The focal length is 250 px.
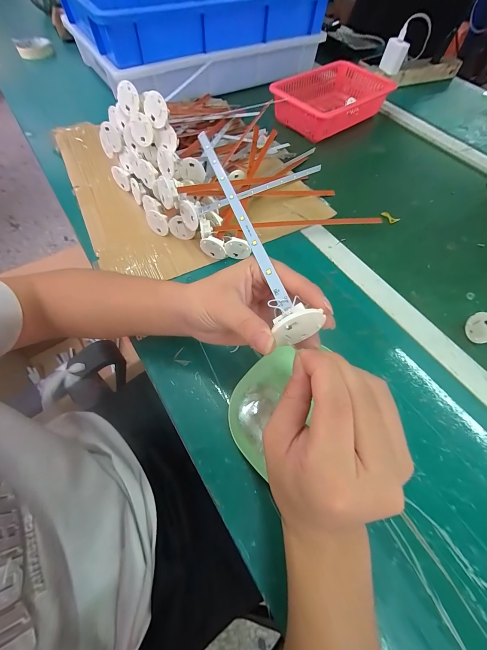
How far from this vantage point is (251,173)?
41.7 centimetres

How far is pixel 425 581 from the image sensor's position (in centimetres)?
21.9

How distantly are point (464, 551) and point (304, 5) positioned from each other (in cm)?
99.4

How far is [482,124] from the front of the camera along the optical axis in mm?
605

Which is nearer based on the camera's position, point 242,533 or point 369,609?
point 369,609

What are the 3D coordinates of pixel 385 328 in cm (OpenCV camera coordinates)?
(18.5, 0.5, 33.0)

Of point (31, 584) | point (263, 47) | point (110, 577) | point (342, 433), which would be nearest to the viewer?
point (342, 433)

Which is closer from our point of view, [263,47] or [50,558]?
[50,558]

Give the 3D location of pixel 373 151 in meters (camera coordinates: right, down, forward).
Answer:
(0.280, -0.373, 0.549)

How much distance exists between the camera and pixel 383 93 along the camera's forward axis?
56.6 cm

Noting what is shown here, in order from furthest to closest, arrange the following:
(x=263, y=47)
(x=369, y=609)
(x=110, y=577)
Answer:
(x=263, y=47), (x=110, y=577), (x=369, y=609)

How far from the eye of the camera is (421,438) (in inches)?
10.72

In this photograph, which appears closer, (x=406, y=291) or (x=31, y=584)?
(x=31, y=584)

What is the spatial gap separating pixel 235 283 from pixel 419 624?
31.4 cm

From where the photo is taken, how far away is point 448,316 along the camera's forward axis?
0.353 m

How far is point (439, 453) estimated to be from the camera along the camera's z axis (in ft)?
0.871

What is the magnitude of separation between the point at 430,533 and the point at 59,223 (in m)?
1.995

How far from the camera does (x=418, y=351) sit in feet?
1.044

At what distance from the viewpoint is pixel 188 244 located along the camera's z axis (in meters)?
0.397

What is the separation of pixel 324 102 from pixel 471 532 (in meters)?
0.856

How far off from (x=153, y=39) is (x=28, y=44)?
0.556 m

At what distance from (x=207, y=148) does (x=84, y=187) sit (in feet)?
0.992

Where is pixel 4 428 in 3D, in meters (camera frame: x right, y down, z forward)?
(-0.226, 0.098, 0.241)
